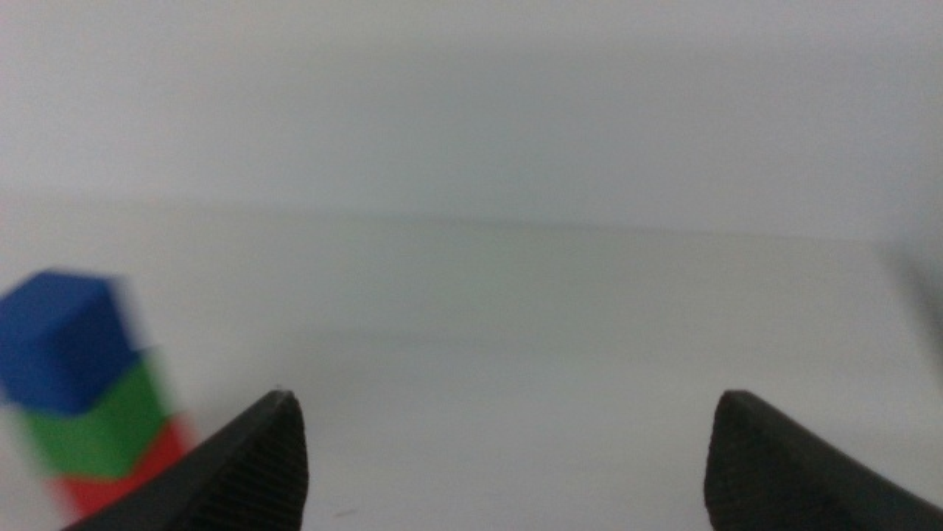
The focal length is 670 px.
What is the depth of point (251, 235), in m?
0.640
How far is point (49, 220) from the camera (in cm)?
66.4
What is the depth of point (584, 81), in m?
0.569
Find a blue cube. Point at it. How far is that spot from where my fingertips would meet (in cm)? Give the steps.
Where the fingertips would meet: pixel (508, 442), depth ≈ 11.9 cm
Blue cube: pixel (67, 348), depth ≈ 32.1 cm
Ahead = object depth − fingertip depth = 32.1 − 11.9 = 20.2 cm
Right of the fingertips ≈ -20.1 cm
Down from the fingertips ≈ 0.9 cm
Total distance = √(ahead² + right² + down²) = √(20.2² + (-20.1)² + 0.9²) = 28.5 cm
